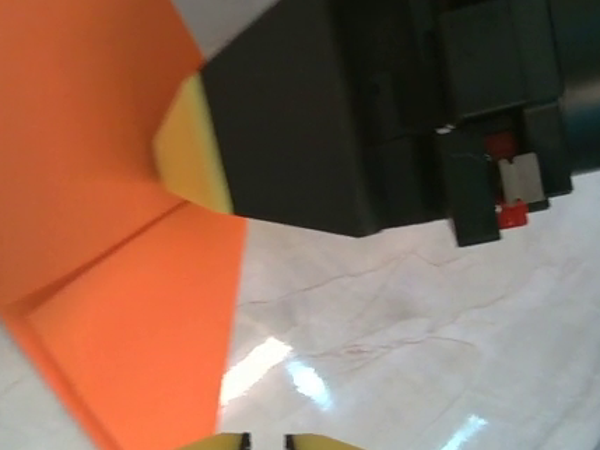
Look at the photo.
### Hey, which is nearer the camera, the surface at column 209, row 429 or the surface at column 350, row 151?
The surface at column 350, row 151

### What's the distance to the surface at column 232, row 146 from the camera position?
131 mm

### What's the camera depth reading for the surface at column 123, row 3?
167 mm

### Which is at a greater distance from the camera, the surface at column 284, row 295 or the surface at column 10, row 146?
The surface at column 284, row 295

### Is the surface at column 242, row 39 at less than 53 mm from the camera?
No

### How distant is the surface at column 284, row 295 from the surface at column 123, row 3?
108 mm

